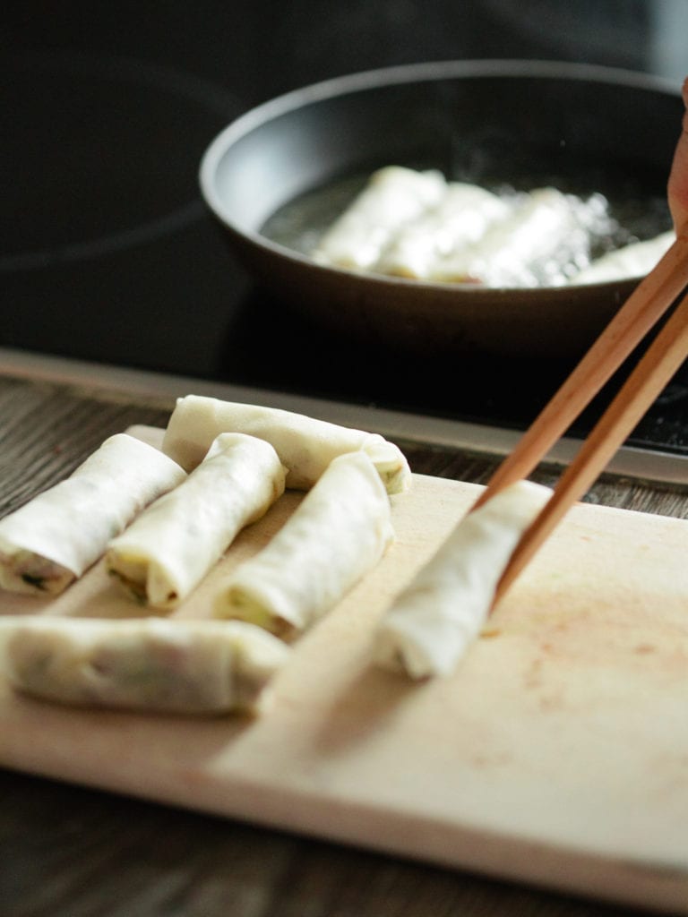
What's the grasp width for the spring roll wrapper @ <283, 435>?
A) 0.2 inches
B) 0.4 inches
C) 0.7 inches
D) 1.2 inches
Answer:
D) 1.2 inches
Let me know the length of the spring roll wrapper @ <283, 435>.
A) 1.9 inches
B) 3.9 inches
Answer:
B) 3.9 inches
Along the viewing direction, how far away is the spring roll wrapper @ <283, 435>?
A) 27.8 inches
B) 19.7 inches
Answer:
A) 27.8 inches
